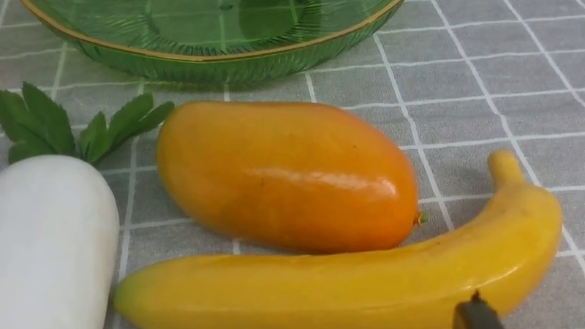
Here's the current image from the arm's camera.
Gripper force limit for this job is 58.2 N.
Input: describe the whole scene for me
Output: A grey cloth with white grid lines covers the surface. A yellow banana lies in front of a smooth orange fruit, with a white vegetable with green leaves at the left edge. Part of a clear green glass dish with a gold-coloured rim shows at the top.
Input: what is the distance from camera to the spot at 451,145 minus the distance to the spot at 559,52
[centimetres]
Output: -6.6
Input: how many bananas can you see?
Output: There is one banana.
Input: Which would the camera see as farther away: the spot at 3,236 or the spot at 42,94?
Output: spot at 42,94
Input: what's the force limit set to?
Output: The gripper force limit is 58.2 N.
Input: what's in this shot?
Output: A banana, an orange mango-like fruit and a white radish-like vegetable with green leaves sit on a grey checked cloth near a green glass dish.
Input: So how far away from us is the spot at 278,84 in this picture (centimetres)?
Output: 38.6
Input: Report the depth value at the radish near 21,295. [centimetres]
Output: 20.9
